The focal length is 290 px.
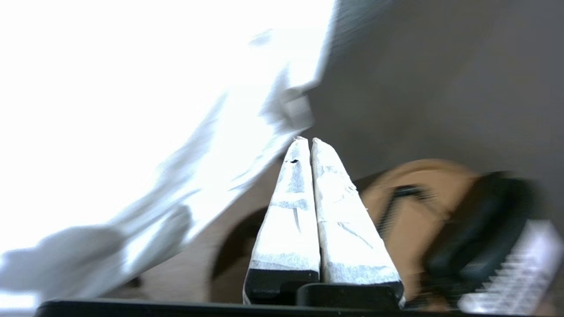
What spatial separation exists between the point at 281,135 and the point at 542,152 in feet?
1.635

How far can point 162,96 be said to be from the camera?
8.07 inches

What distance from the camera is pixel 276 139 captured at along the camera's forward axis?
0.954 feet

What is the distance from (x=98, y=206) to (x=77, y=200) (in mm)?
13

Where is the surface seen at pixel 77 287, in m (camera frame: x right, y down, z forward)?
(-0.151, 0.093, 0.207)

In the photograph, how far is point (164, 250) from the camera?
276 millimetres

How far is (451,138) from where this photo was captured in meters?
0.579

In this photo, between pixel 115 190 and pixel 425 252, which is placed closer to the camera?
pixel 115 190

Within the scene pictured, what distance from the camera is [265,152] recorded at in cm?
29.6

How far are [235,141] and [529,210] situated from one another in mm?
427

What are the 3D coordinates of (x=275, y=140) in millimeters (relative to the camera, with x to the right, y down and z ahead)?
(-7, -21, 291)

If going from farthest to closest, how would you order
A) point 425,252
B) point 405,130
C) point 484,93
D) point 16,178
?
point 405,130 → point 484,93 → point 425,252 → point 16,178

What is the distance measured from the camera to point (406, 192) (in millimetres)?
395

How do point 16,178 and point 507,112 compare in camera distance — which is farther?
point 507,112

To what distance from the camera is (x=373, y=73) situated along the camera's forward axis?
0.561 m

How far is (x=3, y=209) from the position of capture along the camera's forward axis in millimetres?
170

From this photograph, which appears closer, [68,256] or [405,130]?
[68,256]

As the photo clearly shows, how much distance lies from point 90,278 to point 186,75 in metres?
0.169

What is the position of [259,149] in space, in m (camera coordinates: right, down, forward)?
(-0.024, -0.013, 0.292)

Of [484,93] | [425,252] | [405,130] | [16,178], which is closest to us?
[16,178]

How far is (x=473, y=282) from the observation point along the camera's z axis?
1.181 feet

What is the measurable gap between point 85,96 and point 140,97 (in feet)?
0.106

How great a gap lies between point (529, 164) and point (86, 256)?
681 mm
